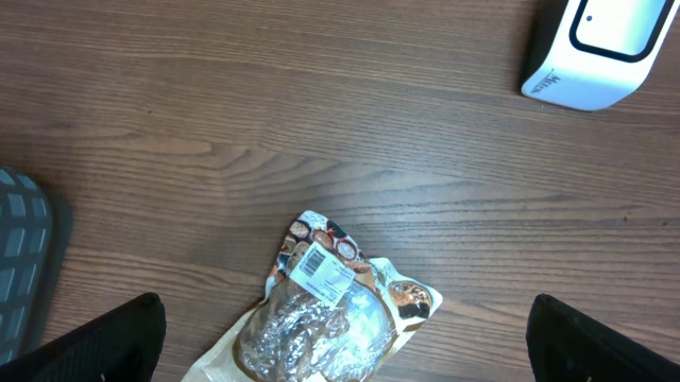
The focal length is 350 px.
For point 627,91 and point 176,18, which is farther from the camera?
point 176,18

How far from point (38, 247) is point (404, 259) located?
33.1 centimetres

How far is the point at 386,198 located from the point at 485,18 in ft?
0.73

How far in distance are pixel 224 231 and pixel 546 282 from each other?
0.33 metres

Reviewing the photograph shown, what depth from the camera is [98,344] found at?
0.227 ft

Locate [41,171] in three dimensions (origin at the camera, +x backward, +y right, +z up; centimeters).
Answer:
(-34.9, -30.7, 2.2)

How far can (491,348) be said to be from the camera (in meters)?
0.34

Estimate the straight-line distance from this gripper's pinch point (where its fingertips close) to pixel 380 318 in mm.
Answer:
232

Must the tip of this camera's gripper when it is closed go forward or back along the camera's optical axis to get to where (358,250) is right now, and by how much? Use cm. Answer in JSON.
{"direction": "forward", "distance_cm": 22.8}

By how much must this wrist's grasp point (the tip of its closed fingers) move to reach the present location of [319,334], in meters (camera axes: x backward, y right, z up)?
(-0.211, -0.019, -0.093)

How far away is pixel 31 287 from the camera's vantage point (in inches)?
11.74

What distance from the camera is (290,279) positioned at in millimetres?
314

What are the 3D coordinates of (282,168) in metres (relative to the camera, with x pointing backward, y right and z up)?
(-0.352, -0.061, 0.025)

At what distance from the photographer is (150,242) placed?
0.34m

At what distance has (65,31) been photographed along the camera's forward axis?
0.36 meters

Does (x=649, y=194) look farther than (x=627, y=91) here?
Yes

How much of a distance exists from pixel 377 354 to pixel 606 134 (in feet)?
1.07

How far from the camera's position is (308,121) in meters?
0.36

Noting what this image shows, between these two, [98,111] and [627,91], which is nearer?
[627,91]

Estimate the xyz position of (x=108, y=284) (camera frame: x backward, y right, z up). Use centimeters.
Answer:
(-34.0, -23.2, -9.2)

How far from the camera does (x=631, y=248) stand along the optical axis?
1.144 ft

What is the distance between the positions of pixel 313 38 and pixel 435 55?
12.9 cm

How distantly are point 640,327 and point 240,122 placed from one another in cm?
45.4

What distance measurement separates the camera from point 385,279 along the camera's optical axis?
12.37 inches

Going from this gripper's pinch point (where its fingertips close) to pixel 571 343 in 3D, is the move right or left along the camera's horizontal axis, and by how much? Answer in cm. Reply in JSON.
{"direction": "right", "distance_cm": 5.1}
